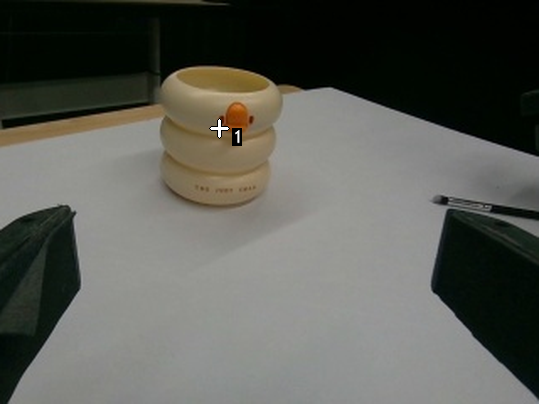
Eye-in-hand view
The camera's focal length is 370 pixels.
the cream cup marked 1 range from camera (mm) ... 274
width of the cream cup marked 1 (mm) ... 98
